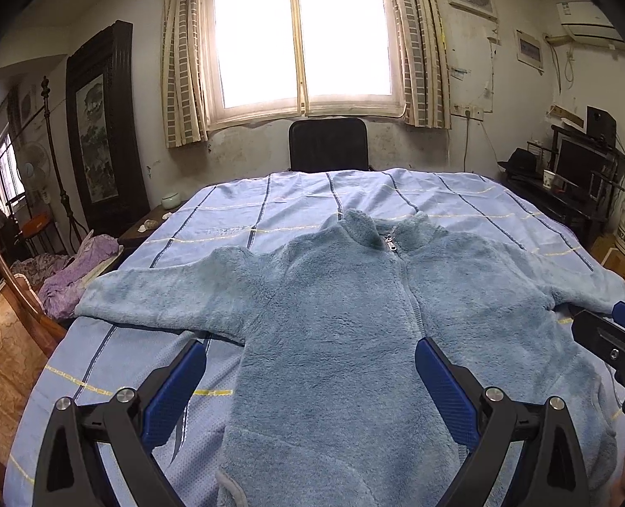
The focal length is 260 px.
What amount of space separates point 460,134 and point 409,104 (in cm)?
38.9

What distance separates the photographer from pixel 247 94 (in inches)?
50.46

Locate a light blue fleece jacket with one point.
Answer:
(345,318)

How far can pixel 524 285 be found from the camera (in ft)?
0.767

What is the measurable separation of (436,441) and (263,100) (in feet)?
5.185

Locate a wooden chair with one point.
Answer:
(13, 293)

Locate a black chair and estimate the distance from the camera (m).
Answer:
(328,144), 1.296 m

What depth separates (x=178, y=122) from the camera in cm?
112.2

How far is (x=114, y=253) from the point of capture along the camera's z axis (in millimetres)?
1180

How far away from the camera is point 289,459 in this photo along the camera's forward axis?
0.122 m

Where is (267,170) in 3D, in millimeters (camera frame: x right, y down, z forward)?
(-259, -482, 1422)

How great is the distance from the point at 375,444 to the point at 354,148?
4.500ft

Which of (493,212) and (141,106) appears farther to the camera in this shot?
(141,106)

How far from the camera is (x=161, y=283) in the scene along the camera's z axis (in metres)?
0.301

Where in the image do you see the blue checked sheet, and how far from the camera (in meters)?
[269, 200], 0.540 meters

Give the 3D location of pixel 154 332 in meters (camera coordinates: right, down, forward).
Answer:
(-0.178, 0.087, 0.241)

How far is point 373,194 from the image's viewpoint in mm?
521

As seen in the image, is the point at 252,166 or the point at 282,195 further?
the point at 252,166

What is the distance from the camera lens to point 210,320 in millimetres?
238

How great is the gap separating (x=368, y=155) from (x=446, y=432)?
1.430 meters

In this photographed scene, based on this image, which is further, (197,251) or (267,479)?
(197,251)
